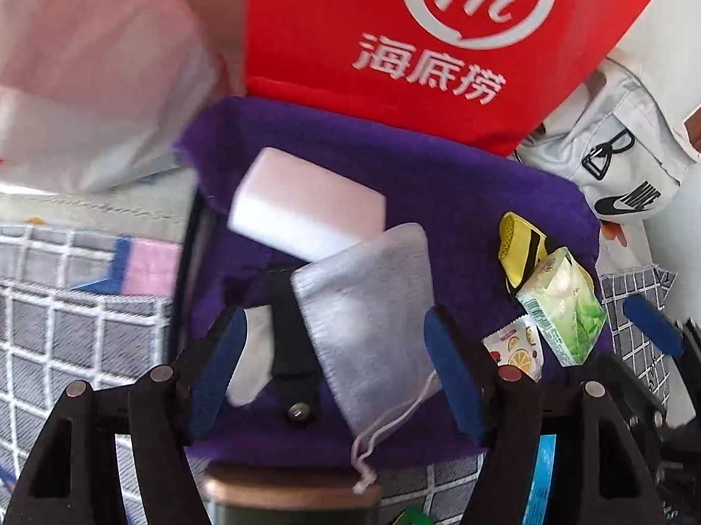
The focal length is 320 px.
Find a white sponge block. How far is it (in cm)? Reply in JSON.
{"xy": [290, 204], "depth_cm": 15.8}
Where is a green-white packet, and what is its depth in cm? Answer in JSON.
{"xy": [557, 295], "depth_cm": 17.5}
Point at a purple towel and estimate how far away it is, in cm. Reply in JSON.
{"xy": [456, 190], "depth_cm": 23.9}
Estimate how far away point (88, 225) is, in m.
0.168
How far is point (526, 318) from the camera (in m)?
0.213
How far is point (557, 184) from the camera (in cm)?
24.5
